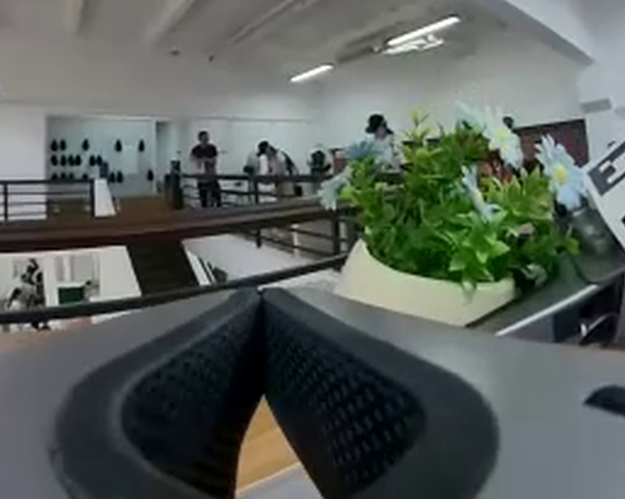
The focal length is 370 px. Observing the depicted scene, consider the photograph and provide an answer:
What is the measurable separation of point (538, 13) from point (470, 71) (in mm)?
2878

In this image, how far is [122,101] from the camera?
5.18 m

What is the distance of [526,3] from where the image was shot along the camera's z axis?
2198 millimetres

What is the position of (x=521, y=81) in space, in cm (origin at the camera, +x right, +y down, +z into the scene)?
(312.5, -218.6, 465.5)

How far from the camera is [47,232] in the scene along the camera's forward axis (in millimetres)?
741

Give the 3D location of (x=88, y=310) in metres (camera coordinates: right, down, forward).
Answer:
(-0.546, 0.184, 0.863)

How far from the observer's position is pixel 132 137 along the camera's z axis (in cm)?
570.8

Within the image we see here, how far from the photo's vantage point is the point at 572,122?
14.178ft

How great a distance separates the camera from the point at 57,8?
3637 millimetres

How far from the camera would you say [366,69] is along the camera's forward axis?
18.998 ft

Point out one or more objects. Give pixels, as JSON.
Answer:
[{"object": "potted flower", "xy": [451, 205]}]

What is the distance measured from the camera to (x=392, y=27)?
4733 mm
